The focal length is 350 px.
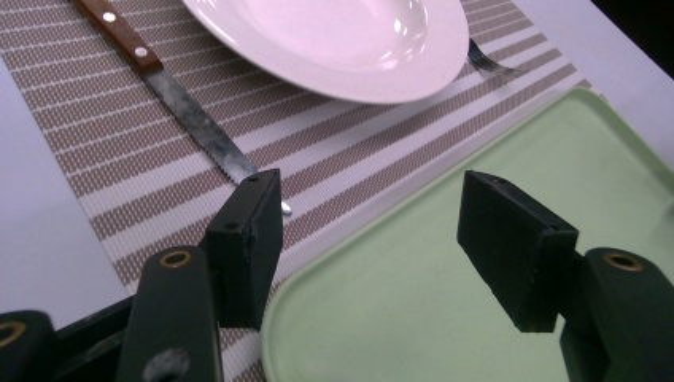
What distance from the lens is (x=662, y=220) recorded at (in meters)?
0.293

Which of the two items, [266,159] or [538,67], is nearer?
[266,159]

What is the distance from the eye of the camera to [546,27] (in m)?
0.385

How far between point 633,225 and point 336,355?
0.895ft

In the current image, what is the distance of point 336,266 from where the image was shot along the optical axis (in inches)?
6.92

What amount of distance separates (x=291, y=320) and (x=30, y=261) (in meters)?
0.108

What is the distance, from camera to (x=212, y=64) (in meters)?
0.209

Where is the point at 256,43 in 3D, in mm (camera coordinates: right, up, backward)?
(-43, 80, -185)

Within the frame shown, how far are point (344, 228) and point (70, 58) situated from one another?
0.170 m

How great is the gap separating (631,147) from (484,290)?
24.8 cm

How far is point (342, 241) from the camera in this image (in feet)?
0.564

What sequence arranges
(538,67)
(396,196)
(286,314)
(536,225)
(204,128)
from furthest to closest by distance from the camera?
1. (538,67)
2. (396,196)
3. (204,128)
4. (286,314)
5. (536,225)

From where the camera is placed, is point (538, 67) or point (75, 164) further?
point (538, 67)

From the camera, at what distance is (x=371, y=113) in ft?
0.775

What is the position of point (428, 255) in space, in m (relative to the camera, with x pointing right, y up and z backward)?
(0.052, -0.037, -0.198)

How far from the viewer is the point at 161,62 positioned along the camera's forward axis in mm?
189

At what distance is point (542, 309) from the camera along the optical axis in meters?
0.077

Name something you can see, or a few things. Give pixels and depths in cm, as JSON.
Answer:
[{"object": "fork", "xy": [487, 61], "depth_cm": 31.4}, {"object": "brown handle", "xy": [115, 29], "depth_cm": 18.4}, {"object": "white plate", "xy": [342, 40], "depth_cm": 24.6}]
